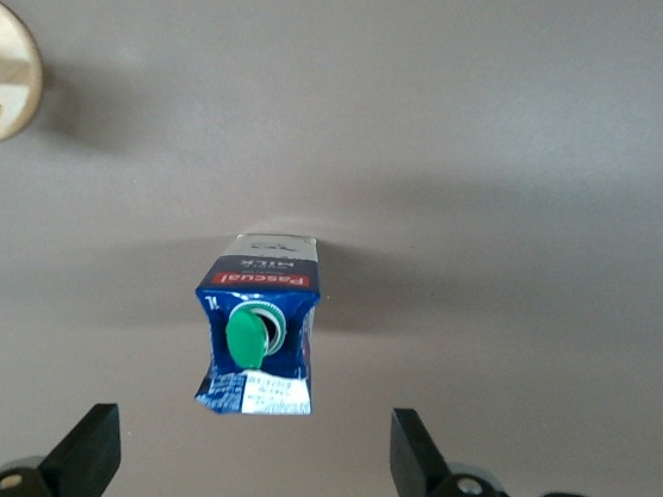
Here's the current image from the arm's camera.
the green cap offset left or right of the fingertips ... 11 mm to the left
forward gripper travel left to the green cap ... 84 mm
